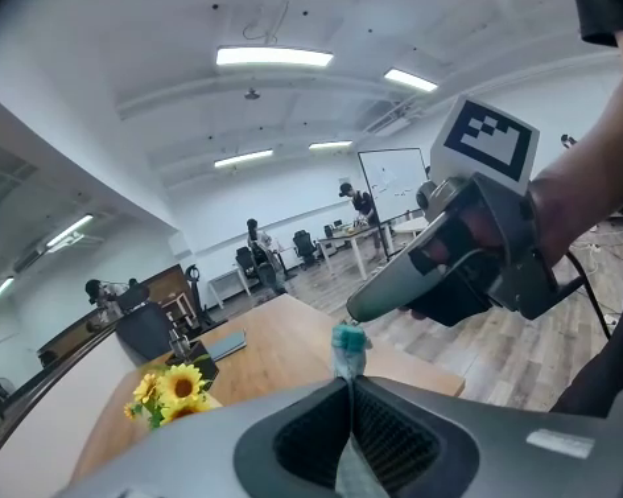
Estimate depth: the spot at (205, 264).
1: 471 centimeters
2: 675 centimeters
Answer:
1
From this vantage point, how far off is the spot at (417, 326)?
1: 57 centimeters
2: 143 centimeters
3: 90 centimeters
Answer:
2
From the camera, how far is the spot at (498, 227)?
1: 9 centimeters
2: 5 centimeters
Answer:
1
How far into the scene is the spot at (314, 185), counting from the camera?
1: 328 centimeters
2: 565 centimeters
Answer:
2
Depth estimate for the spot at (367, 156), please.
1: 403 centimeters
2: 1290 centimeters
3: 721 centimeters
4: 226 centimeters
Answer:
4
